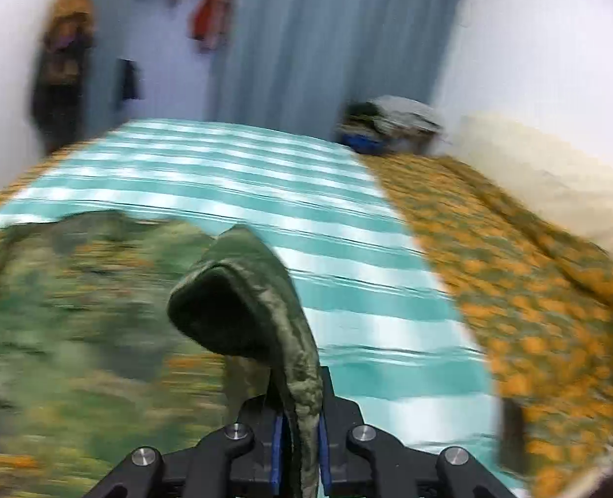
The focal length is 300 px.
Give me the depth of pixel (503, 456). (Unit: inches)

Roughly 11.2in.

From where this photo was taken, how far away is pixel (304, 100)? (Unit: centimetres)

Approximately 217.5cm.

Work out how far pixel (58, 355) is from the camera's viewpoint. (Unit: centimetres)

25.9cm from the camera.

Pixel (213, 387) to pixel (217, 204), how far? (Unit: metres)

They're about 0.540m apart.

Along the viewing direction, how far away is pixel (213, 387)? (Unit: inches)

Estimated at 11.6in.

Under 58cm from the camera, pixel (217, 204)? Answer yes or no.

No.

